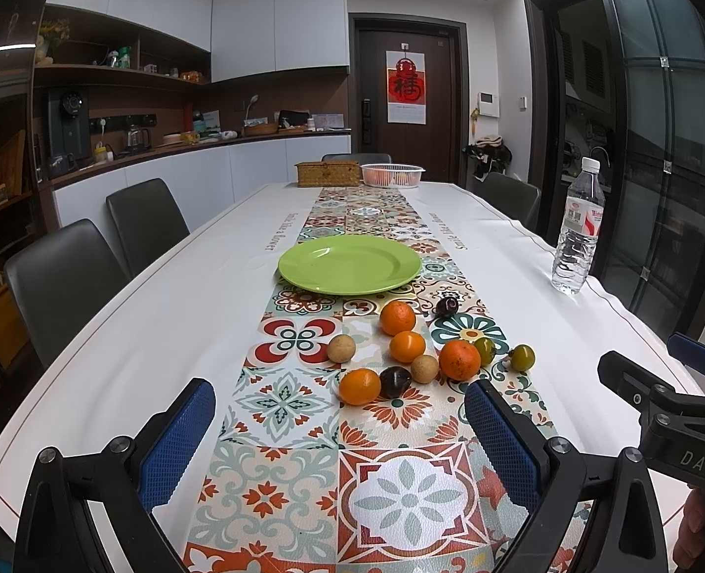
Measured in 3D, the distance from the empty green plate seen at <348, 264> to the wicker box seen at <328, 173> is 79.8 cm.
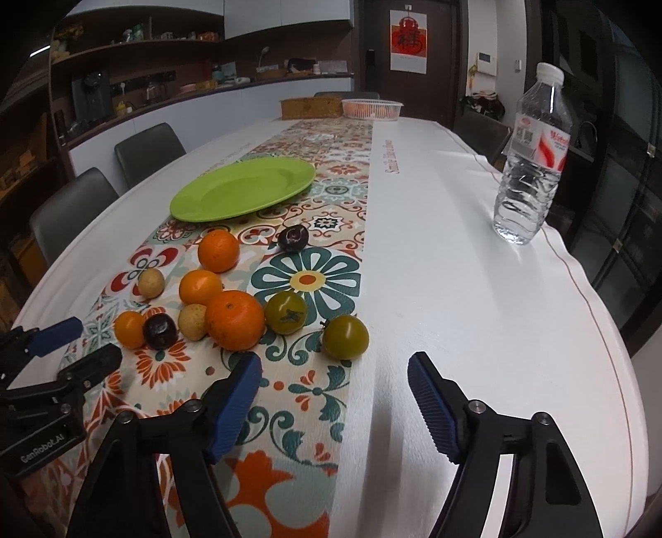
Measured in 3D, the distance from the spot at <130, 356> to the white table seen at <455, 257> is 30.7 cm.
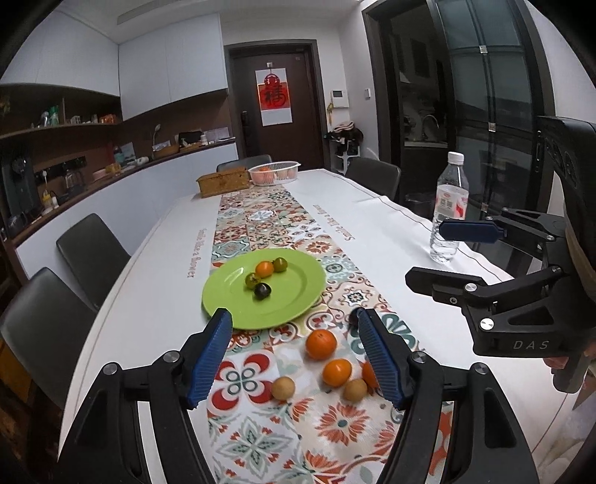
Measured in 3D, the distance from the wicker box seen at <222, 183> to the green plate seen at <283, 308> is 88.4 cm.
